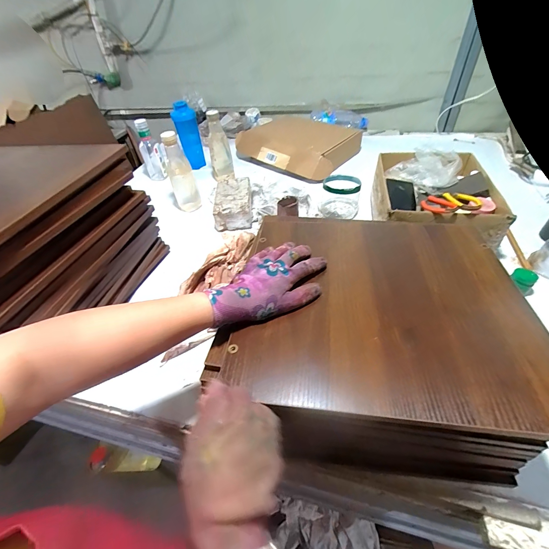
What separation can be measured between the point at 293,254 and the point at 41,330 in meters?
0.31

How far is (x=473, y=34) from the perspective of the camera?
1.02 m

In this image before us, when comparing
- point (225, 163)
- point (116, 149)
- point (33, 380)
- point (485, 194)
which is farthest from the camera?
point (225, 163)

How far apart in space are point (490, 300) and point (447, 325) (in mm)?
83

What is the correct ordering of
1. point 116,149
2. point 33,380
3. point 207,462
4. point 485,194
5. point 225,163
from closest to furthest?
point 207,462 → point 33,380 → point 116,149 → point 485,194 → point 225,163

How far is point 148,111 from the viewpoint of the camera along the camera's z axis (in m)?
1.83

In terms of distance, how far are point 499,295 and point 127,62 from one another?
247.0 cm

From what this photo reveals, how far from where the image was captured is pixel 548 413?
0.895ft

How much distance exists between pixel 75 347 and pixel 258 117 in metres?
1.39

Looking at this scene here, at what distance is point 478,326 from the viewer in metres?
0.34

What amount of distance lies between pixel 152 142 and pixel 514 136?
4.410 ft

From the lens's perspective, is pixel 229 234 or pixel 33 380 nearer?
pixel 33 380

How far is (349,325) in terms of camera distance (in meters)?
0.36

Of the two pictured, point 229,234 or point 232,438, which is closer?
point 232,438

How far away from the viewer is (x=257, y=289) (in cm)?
36.6

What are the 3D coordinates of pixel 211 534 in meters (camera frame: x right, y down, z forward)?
(-0.046, 0.191, 0.207)

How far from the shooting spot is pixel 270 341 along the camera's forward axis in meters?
0.35

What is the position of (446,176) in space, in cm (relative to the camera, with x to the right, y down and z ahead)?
(45.6, -26.0, 75.2)

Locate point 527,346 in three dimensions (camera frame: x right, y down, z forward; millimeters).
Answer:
(288, 83, 324)

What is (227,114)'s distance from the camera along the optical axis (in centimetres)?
143.4

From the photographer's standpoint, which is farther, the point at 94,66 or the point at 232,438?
the point at 94,66

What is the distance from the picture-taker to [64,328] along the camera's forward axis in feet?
0.90

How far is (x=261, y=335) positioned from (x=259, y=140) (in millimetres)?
979
